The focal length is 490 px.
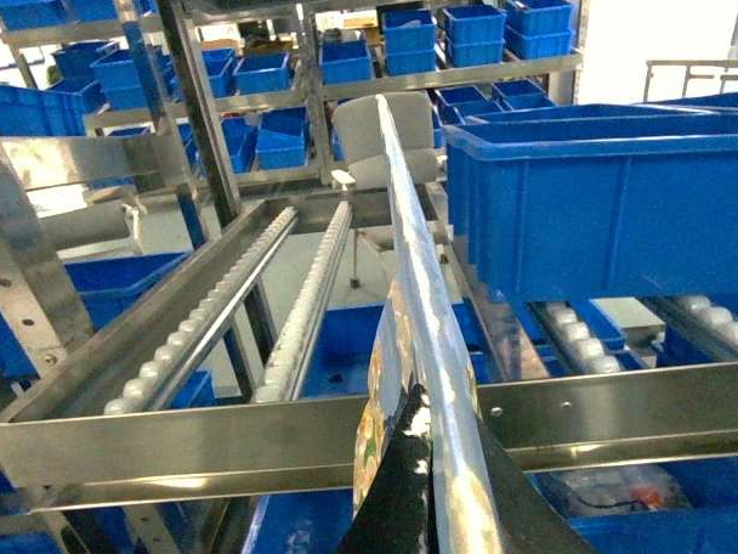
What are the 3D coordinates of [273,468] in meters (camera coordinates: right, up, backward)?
(-0.089, -0.179, -0.455)

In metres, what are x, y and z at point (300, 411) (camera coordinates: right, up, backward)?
(-0.060, -0.119, -0.434)

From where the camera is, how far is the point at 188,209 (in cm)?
115.2

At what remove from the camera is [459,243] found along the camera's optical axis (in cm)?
75.9

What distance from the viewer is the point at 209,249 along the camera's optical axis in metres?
0.94

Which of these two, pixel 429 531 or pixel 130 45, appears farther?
pixel 130 45

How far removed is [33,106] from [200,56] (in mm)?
325

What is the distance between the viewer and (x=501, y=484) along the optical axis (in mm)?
68

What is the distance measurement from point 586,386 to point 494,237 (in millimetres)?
190

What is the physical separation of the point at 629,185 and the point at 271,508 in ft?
2.47

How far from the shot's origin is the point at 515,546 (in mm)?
60

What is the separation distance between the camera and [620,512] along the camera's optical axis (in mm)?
888

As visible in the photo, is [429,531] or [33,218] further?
[33,218]

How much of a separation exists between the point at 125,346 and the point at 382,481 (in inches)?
25.32

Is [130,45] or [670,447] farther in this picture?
[130,45]

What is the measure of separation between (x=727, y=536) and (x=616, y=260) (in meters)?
0.56

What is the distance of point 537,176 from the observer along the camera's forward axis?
497mm

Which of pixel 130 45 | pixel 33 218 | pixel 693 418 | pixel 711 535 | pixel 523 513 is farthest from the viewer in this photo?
pixel 130 45

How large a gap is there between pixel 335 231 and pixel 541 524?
1.00 meters

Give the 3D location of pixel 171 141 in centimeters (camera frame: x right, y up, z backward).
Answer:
(-42.2, 29.0, -107.6)

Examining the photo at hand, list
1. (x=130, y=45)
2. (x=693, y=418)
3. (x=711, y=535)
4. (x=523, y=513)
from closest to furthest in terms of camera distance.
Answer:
(x=523, y=513)
(x=693, y=418)
(x=711, y=535)
(x=130, y=45)

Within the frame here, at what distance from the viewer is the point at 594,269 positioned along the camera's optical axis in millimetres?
538

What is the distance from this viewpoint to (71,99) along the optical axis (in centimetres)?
106.8
